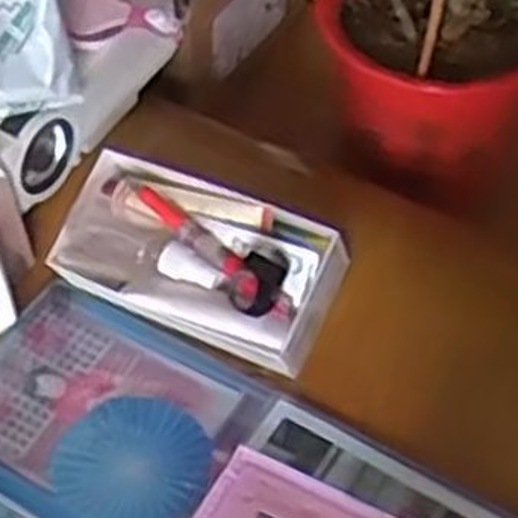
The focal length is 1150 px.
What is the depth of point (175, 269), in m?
0.73
